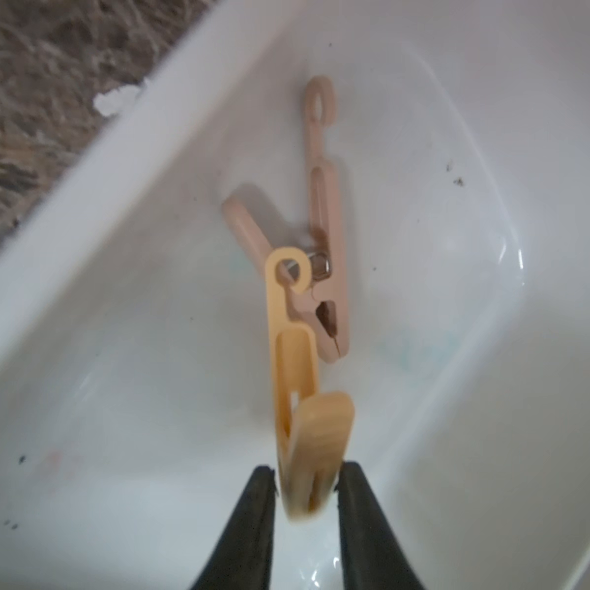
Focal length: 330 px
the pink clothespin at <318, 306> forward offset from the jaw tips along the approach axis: 1.4 inches
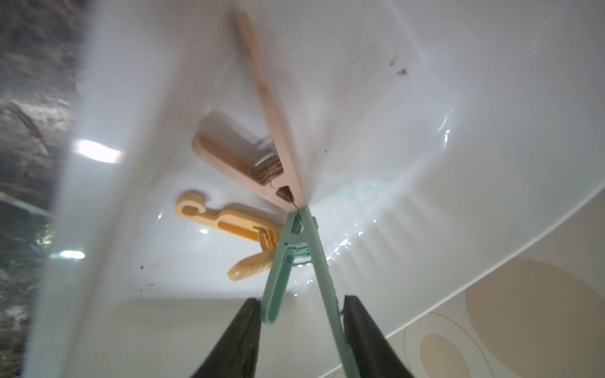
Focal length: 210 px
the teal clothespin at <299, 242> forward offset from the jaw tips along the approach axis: 0.8 inches
